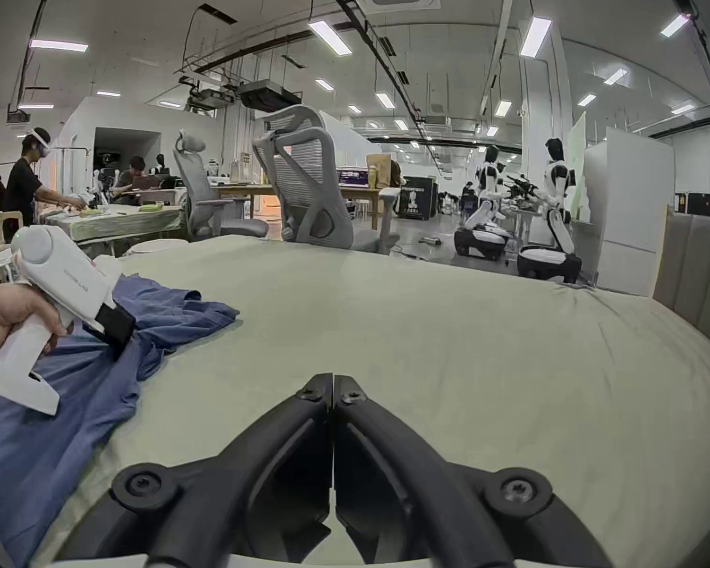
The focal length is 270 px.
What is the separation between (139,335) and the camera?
28.2cm

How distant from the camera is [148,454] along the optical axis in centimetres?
16.0

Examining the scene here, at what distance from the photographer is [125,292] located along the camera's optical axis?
44.5 cm

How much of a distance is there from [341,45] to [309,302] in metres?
4.77

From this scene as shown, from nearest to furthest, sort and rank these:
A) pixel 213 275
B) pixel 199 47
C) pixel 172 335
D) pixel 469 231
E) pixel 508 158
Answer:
1. pixel 172 335
2. pixel 213 275
3. pixel 469 231
4. pixel 199 47
5. pixel 508 158

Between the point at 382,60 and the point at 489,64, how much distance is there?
9.277 ft

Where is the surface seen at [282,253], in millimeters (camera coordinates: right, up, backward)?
(-256, 104, -916)

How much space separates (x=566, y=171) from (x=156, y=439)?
3.06 meters

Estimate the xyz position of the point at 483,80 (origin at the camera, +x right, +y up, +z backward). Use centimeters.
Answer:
(348.1, 515.2, -512.1)

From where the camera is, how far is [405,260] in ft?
3.10

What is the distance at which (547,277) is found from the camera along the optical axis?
7.387ft

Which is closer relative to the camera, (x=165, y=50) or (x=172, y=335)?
(x=172, y=335)

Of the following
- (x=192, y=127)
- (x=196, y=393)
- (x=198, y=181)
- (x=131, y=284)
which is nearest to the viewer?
(x=196, y=393)

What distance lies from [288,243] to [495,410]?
100.4cm

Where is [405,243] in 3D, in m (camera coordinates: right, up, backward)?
(0.749, 0.586, -3.910)

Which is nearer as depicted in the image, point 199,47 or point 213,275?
point 213,275

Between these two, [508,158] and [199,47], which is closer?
[199,47]

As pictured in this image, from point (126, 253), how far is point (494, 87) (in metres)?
7.73

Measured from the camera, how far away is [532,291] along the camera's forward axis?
697 millimetres

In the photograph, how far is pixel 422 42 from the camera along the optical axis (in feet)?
14.53

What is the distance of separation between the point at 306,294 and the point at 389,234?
2.566ft

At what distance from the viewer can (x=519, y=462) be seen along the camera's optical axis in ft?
0.64

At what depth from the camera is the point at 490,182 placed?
2.95 metres
